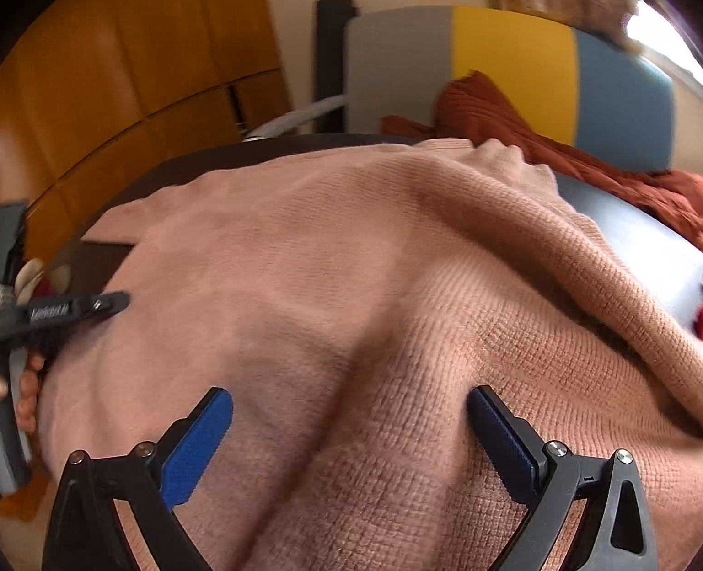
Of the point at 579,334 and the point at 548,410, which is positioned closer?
the point at 548,410

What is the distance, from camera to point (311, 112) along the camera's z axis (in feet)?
2.399

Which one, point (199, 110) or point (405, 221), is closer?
point (405, 221)

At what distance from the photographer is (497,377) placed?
11.0cm

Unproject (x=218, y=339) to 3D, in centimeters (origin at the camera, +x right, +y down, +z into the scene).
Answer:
(-7.6, 3.0, 14.7)

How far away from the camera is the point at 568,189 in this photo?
9.87 inches

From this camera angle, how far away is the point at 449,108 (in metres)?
0.496

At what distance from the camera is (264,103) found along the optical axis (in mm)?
1101

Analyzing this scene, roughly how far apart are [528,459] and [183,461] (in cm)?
10.7

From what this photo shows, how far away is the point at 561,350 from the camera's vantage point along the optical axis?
0.362 ft

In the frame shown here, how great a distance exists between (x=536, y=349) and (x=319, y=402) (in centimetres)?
10.9

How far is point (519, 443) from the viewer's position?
2.63 inches

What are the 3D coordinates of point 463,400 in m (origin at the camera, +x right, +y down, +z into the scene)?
(0.048, 0.048, 0.106)

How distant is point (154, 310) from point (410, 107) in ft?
2.902

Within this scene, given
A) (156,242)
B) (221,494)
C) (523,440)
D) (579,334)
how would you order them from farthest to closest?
(156,242), (579,334), (221,494), (523,440)

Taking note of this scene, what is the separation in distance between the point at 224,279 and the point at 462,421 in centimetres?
16.9

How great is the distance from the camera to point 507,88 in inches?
21.91

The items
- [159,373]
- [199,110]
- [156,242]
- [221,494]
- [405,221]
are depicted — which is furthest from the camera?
[199,110]

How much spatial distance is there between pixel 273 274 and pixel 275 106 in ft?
4.471

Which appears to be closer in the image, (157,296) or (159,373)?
(159,373)

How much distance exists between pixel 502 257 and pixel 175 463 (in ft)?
0.589

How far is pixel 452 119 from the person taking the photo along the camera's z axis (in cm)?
48.6

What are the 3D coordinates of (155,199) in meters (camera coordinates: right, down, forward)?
(-0.315, -0.146, 0.360)
